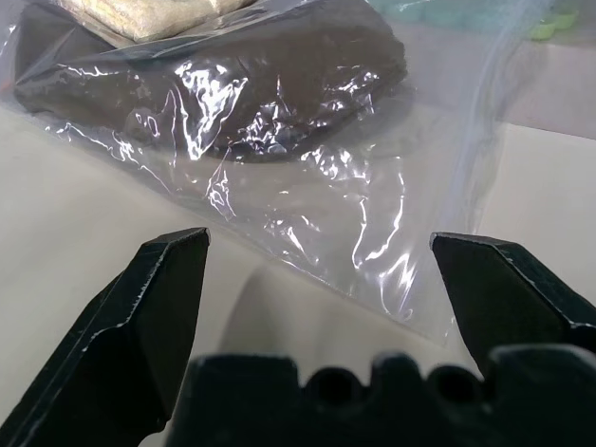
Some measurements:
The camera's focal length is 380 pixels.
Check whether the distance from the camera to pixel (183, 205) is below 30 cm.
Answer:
Yes.
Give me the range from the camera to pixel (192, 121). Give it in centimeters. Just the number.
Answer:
14.7
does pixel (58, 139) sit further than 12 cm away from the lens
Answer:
Yes.
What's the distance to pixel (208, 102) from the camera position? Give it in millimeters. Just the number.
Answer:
143
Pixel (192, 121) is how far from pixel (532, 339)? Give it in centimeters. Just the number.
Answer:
13.1
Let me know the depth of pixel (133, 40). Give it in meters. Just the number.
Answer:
0.182
